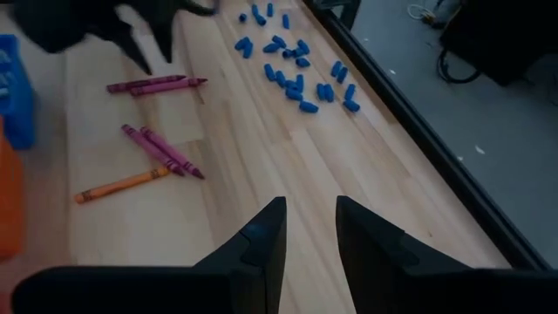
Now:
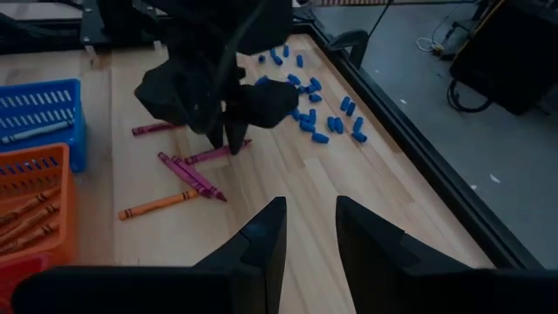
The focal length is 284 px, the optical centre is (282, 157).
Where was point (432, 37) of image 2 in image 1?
[423, 3]
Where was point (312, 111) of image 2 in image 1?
[299, 77]
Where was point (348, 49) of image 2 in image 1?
[339, 8]
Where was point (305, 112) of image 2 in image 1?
[292, 79]
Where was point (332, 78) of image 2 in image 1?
[322, 41]
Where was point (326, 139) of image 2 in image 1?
[315, 109]
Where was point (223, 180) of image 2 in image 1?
[199, 155]
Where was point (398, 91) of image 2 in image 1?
[387, 60]
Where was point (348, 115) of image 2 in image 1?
[339, 82]
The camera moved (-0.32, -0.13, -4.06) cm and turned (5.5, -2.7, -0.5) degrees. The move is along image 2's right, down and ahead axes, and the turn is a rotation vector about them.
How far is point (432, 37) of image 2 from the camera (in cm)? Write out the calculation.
Same point in image 1: (423, 3)
Lens distortion: small
With the camera's turn undone = (423, 3) rotated by (-5.5, 2.7, 0.5) degrees = (434, 35)
Disparity in x = 434 − 432 = 2 px, too small to triangulate
Estimated depth ≈ 260.8 cm
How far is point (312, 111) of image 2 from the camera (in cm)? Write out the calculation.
Same point in image 1: (299, 77)
Lens distortion: small
With the camera's turn undone = (299, 77) rotated by (-5.5, 2.7, 0.5) degrees = (313, 106)
Disparity in y = 106 − 111 = -5 px, too small to triangulate
Estimated depth ≈ 44.2 cm
